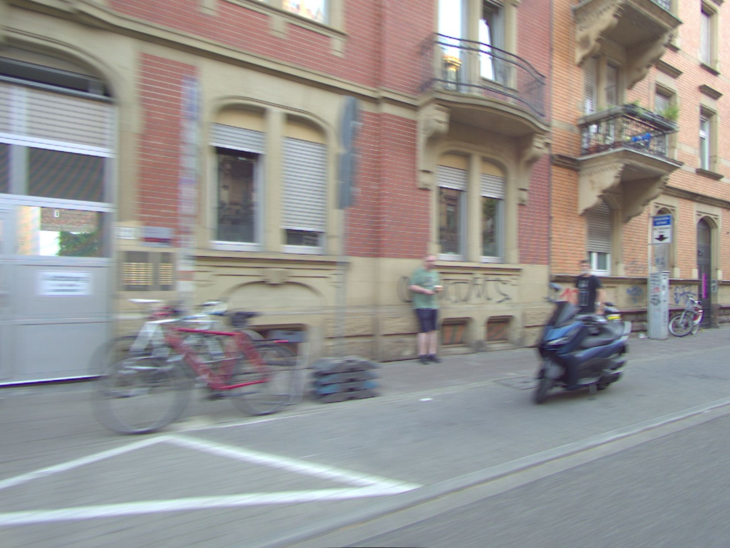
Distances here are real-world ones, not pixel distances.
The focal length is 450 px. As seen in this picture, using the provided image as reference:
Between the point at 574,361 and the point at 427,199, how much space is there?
395 cm

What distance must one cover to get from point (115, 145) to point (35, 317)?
2.24 meters

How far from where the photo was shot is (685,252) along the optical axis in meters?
13.9

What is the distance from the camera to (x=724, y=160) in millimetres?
15432

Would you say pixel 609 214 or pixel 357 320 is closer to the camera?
pixel 357 320

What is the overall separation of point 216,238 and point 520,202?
634 centimetres

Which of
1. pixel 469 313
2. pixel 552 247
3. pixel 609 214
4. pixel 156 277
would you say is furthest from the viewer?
pixel 609 214

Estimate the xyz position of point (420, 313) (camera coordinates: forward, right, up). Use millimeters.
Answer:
(7708, 965, -655)

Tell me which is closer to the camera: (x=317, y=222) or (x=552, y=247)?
(x=317, y=222)

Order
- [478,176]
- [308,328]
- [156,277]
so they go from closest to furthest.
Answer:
[156,277] → [308,328] → [478,176]

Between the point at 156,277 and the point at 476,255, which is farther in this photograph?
the point at 476,255

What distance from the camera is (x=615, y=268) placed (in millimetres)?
11592

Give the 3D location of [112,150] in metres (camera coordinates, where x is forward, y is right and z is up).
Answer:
(5.77, -3.18, 1.49)

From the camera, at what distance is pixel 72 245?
5739 millimetres

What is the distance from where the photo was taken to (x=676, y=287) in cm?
1361

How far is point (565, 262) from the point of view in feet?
34.3

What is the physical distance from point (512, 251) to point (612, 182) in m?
2.97

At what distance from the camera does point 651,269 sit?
11628 mm

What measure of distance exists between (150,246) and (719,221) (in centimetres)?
1780

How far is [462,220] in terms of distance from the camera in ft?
29.4

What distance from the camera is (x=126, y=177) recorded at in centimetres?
582

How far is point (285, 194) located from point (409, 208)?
2.24m

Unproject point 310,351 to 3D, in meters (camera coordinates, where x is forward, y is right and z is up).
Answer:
(7.04, -0.84, -1.16)
